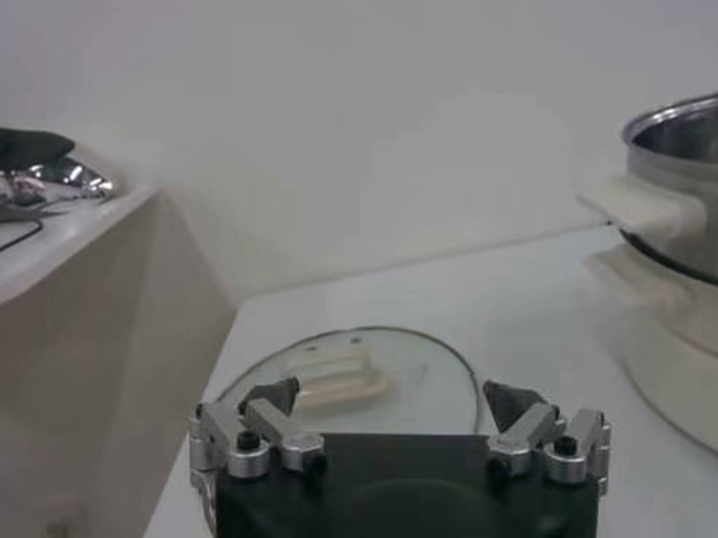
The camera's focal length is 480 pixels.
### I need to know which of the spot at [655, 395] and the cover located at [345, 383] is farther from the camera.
cover located at [345, 383]

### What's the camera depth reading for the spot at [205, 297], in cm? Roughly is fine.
77

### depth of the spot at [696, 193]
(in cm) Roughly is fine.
28

